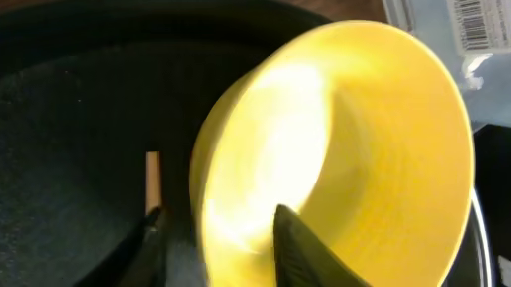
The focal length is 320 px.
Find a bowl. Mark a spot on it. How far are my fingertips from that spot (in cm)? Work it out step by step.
Where the fingertips would meet: at (219, 222), depth ≈ 9.5 cm
Bowl: at (353, 137), depth ≈ 15.3 cm
Ahead = object depth - fingertip depth = 15.3 - 9.5 = 5.8 cm
Right of the fingertips ≈ 6.3 cm
Down from the fingertips ≈ -2.0 cm
Distance = sqrt(ahead^2 + right^2 + down^2) = sqrt(5.8^2 + 6.3^2 + (-2.0)^2) = 8.8 cm
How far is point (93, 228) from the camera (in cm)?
12.4
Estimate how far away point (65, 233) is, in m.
0.120
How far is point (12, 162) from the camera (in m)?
0.112
